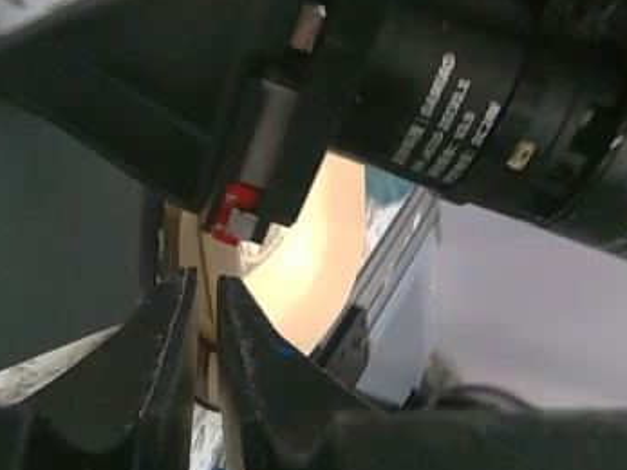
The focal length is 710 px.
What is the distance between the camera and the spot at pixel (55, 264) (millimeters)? Depth: 250 millimeters.
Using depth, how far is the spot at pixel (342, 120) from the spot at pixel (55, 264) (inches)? About 5.4 inches apart.
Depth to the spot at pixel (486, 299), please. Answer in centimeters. The spot at pixel (486, 299) sits about 80.2 centimeters away.
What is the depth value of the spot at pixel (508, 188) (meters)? Its depth is about 0.172 meters.
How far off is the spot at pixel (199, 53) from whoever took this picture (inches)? 6.5 inches or so.
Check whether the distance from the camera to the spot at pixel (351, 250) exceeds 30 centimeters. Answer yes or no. yes
